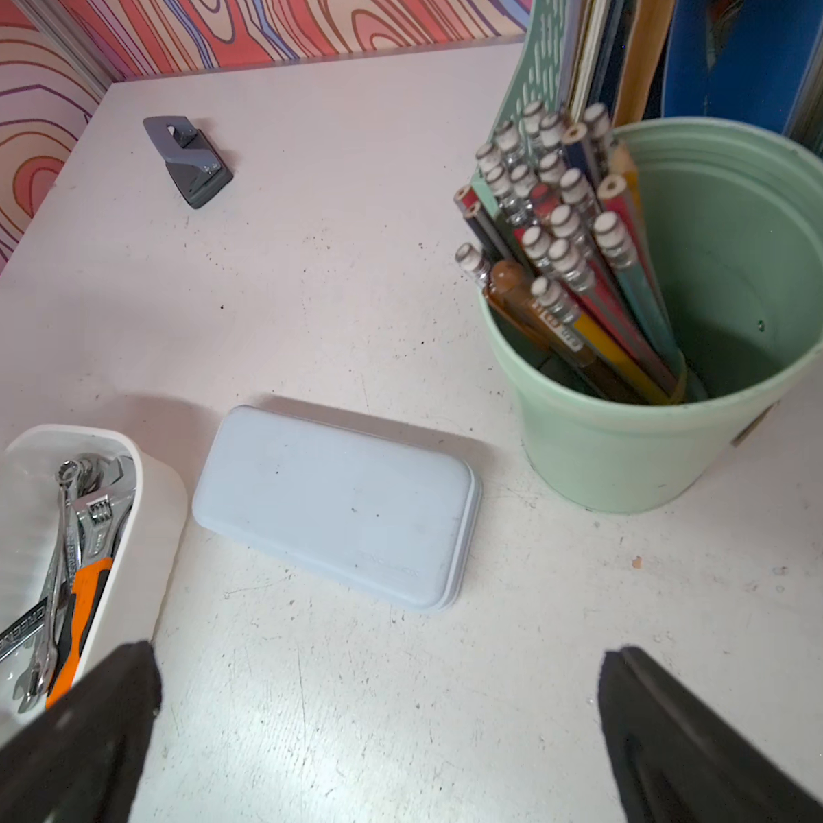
> For this image, determine the depth of the green pencil cup. [metres] No need to be exact.
0.17 m
> Tell me whether the green pencil cup is left or right of the end effector.
right
> How far above or below the gripper's pointing line does the green pencil cup sit in the in-hand camera? [metres] No need to be exact.
up by 0.07 m
